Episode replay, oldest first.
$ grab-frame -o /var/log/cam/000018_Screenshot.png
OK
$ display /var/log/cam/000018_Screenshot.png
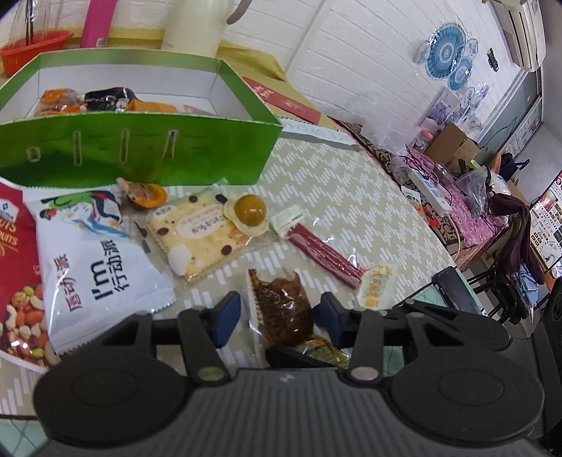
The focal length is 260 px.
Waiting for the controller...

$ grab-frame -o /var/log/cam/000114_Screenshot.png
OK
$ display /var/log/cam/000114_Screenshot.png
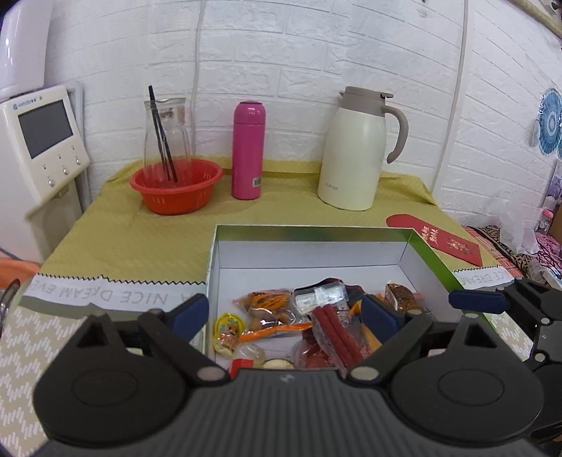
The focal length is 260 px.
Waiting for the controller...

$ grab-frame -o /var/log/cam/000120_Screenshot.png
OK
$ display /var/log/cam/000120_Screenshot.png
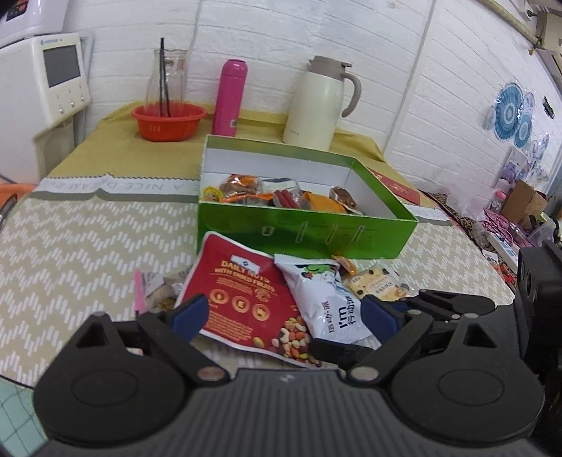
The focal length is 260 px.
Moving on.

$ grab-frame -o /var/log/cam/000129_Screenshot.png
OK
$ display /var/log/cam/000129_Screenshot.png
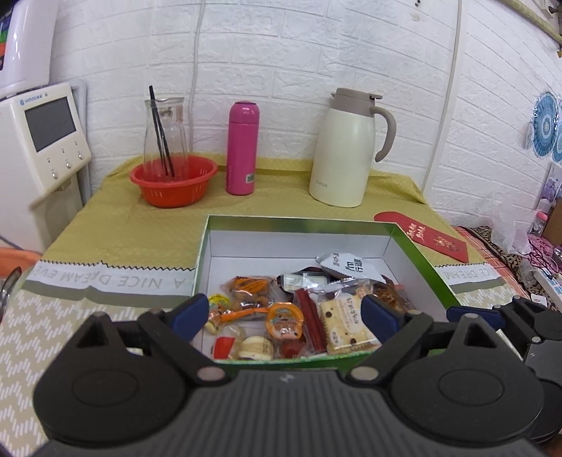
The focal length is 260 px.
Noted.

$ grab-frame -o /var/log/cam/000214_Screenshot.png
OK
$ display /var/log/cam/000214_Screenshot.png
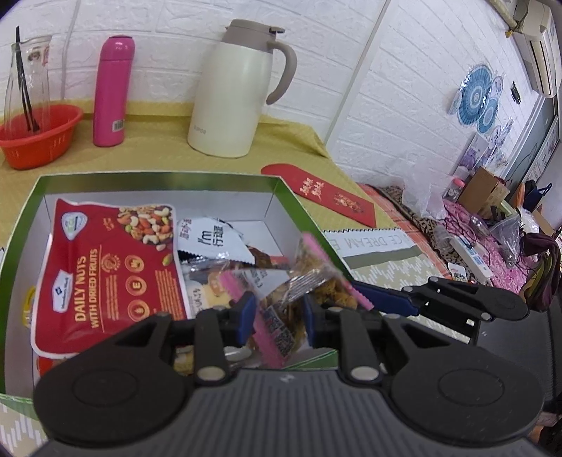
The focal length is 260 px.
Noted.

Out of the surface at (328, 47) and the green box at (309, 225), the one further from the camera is the surface at (328, 47).
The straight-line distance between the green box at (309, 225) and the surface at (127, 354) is 22.0 cm.
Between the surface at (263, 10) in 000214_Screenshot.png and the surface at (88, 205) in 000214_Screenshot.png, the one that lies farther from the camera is the surface at (263, 10) in 000214_Screenshot.png.
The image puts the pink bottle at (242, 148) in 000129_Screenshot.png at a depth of 50.6 cm.
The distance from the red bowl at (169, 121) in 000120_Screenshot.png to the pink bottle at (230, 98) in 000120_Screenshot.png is 16.6 cm.
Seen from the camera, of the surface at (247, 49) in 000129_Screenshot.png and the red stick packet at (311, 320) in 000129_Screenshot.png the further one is the surface at (247, 49) in 000129_Screenshot.png.
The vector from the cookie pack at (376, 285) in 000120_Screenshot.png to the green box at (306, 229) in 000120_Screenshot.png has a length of 10.4 cm.
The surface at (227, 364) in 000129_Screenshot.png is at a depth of 16.1 cm.
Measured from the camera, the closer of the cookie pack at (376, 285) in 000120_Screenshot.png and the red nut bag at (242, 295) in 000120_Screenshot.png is the red nut bag.
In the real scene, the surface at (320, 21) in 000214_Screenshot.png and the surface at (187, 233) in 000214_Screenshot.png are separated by 55.1 cm, point to point.
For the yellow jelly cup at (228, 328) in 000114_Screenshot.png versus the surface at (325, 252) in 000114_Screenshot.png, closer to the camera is the yellow jelly cup at (228, 328) in 000114_Screenshot.png.
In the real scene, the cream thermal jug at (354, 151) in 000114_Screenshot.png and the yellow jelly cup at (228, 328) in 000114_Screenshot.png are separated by 40.7 cm, point to point.
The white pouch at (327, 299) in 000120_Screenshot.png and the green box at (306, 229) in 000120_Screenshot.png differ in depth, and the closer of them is the white pouch.
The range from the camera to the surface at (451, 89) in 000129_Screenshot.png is 55.4 cm.
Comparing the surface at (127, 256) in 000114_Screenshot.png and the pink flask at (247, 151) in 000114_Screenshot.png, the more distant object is the pink flask at (247, 151) in 000114_Screenshot.png.
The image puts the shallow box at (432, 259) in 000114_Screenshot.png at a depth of 31.1 cm.
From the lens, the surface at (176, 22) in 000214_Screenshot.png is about 33.3 cm away.
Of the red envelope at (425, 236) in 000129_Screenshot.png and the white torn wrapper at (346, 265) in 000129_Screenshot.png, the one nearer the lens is the white torn wrapper.
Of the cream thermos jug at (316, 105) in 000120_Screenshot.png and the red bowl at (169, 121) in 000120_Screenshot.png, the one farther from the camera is the cream thermos jug.
